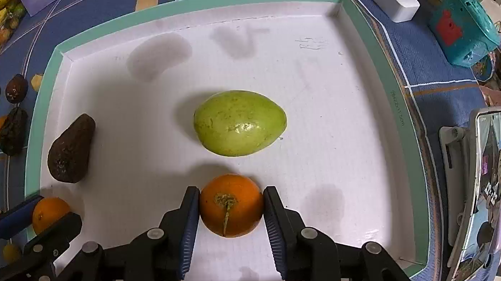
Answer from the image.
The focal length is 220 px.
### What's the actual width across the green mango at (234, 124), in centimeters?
approx. 3.6 cm

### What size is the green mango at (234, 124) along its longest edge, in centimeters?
approx. 5.2 cm

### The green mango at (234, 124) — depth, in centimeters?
approx. 11.3 cm

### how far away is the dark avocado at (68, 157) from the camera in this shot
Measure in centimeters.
approx. 12.5 cm

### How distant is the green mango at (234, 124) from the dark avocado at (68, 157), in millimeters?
approx. 120 mm

